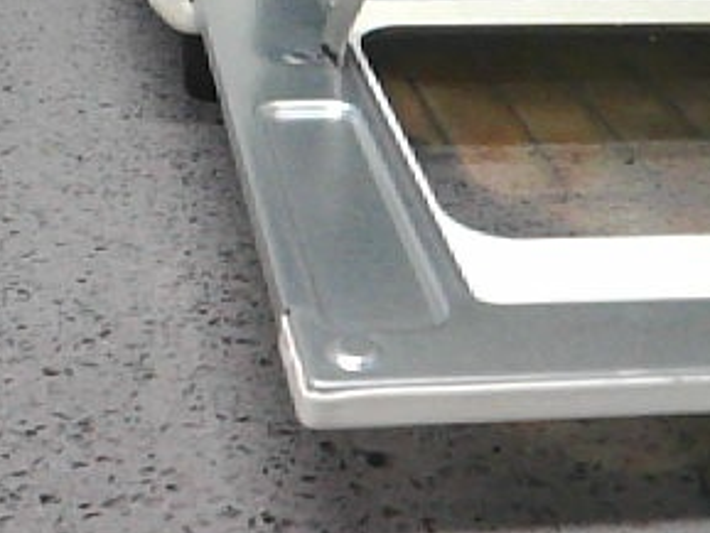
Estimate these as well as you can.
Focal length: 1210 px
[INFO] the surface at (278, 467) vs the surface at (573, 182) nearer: The surface at (278, 467)
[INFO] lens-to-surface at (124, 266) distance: 0.25 metres
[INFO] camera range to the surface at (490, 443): 0.21 metres
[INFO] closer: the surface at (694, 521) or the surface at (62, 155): The surface at (694, 521)
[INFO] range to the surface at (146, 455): 0.20 metres
